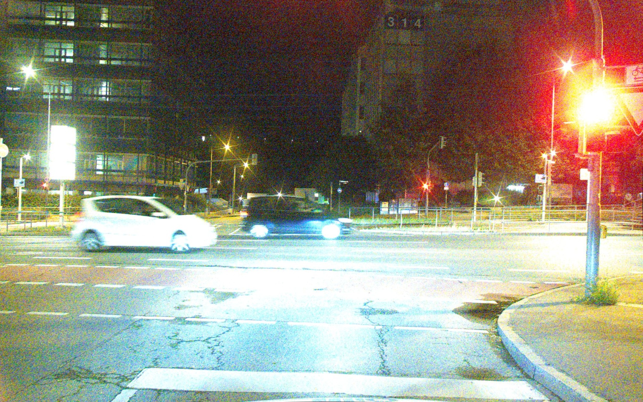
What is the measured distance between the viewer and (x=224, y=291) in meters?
9.13

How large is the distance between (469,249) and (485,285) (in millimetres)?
7042

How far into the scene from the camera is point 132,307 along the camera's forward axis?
25.2ft

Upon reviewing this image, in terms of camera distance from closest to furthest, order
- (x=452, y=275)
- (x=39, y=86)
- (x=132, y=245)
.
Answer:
(x=452, y=275)
(x=132, y=245)
(x=39, y=86)

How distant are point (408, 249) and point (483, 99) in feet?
130

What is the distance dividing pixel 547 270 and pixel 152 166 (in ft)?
177

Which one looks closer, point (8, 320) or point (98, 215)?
point (8, 320)

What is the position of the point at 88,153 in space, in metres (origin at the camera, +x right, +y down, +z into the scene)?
(-25.86, -4.54, 58.71)

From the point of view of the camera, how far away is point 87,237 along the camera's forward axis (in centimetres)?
1539

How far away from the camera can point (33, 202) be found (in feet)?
176

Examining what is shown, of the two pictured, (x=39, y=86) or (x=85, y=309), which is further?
(x=39, y=86)

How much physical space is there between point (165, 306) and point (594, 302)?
6.60m

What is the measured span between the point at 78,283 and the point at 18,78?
5867cm

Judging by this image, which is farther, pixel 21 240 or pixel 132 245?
pixel 21 240

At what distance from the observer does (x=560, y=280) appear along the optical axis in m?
11.7

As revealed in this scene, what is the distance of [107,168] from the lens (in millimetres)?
58922

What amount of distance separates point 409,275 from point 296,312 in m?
4.80

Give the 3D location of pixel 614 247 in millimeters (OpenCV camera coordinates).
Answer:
(9766, 1609, 18372)

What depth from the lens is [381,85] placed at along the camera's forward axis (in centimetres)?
6347

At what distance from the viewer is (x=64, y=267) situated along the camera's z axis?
38.9 feet

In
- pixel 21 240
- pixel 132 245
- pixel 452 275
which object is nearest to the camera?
pixel 452 275

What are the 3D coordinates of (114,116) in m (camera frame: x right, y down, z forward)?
(-23.14, -8.43, 58.94)

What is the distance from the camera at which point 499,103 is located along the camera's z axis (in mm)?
53347
